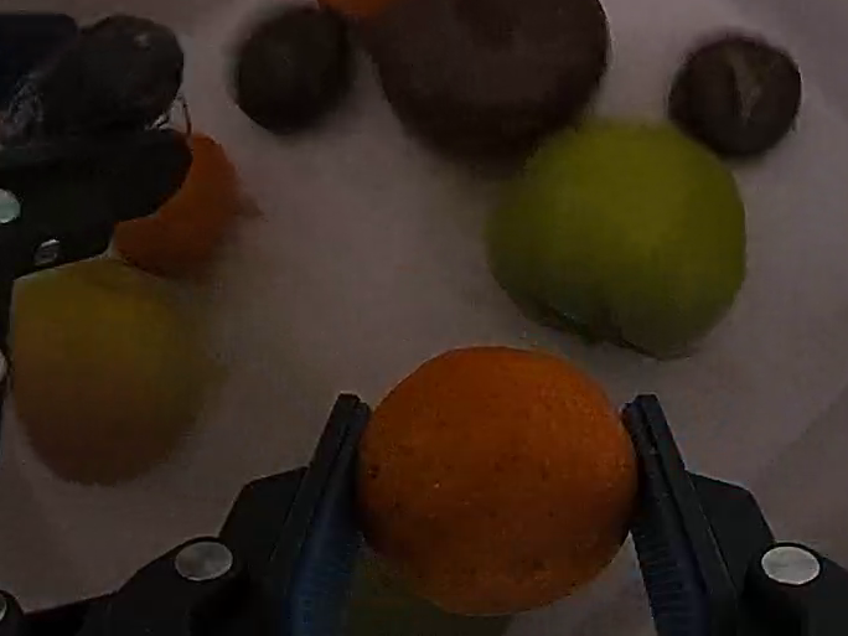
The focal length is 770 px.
An arrow in the image starts at the dark fruit at (735, 93) and ends at the orange at (494, 458). Ignoring vertical movement, which way does it point, left or right?
left
Hauling the orange at (494, 458) over to the dark fruit at (735, 93), which side of the orange at (494, 458) is the trailing side, left or right?
left
